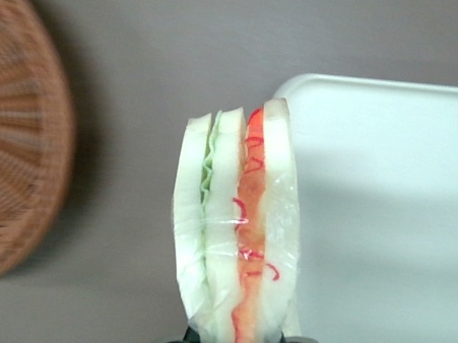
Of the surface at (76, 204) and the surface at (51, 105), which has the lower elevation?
the surface at (76, 204)
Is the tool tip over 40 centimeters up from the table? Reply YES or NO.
NO
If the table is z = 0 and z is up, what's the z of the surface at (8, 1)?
roughly 5.9 centimeters
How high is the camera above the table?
roughly 33.8 centimeters
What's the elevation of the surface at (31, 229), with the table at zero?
roughly 5.5 centimeters
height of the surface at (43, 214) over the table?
roughly 5.6 centimeters
